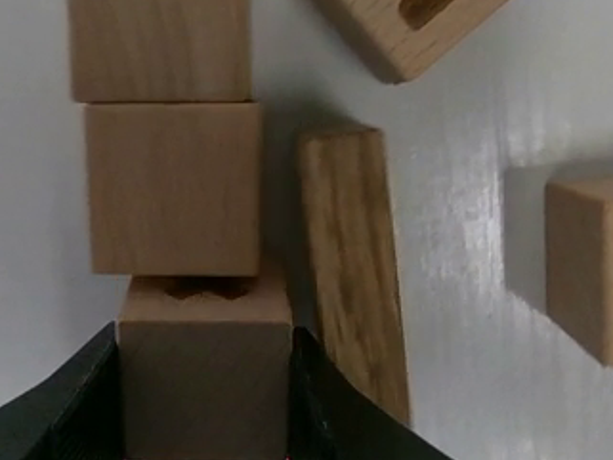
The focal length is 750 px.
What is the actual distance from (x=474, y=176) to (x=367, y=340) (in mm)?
46

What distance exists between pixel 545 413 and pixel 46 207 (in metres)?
0.118

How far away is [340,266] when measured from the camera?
5.18 inches

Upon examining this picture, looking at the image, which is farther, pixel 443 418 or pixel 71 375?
pixel 443 418

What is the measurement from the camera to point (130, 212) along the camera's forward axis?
0.127m

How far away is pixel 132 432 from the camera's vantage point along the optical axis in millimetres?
130

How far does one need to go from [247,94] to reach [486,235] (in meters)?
0.064

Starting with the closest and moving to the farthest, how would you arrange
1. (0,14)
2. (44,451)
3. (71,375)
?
(44,451), (71,375), (0,14)

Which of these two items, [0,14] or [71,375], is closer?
[71,375]

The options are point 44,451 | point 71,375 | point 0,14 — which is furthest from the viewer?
point 0,14

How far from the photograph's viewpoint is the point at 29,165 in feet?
0.508

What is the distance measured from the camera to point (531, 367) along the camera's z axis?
166mm

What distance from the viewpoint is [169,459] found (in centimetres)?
13.2

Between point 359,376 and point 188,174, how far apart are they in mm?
47

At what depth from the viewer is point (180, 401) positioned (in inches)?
5.07

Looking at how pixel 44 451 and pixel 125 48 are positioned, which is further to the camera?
pixel 125 48

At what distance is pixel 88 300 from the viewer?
160 mm

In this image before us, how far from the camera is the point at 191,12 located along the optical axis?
123 millimetres

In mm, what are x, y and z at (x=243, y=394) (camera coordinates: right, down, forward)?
(-11, 29, 129)

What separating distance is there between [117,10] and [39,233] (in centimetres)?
5.8

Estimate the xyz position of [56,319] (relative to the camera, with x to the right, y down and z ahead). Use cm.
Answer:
(-5.5, 2.0, 16.1)

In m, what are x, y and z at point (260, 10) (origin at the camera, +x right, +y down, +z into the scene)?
(-0.009, -0.044, 0.151)

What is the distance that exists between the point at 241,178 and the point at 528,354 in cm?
7.9
